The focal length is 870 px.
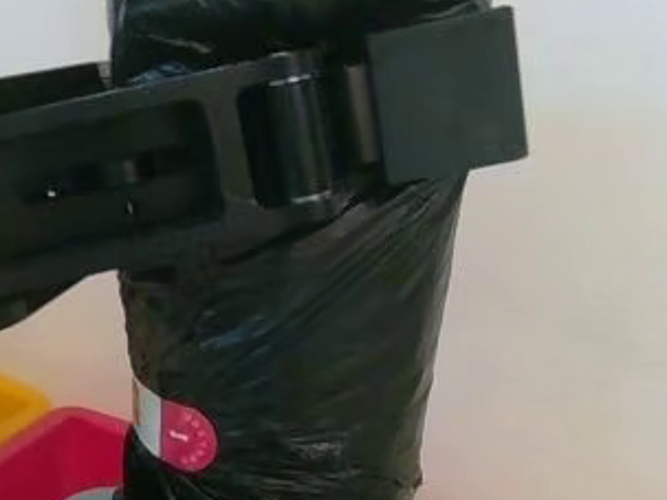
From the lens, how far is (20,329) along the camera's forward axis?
1.590ft

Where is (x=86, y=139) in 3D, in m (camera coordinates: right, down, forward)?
(-0.029, -0.013, 0.099)

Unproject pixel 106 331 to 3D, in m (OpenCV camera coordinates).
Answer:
(-0.124, 0.044, 0.464)

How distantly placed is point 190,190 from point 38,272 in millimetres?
20

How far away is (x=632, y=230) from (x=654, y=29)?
3.05 inches

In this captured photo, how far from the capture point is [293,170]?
10.2 cm

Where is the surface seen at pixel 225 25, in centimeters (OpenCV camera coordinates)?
(-1.3, -2.7, 10.6)

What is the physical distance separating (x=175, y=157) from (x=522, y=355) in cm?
31.7

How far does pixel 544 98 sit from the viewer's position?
37.1 cm

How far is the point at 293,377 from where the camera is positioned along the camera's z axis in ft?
0.38

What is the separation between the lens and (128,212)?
10.2 cm

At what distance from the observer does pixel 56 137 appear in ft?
0.33

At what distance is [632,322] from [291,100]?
0.31 meters

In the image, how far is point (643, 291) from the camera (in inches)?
14.73

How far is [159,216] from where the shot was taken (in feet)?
0.34

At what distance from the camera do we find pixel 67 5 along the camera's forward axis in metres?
0.43
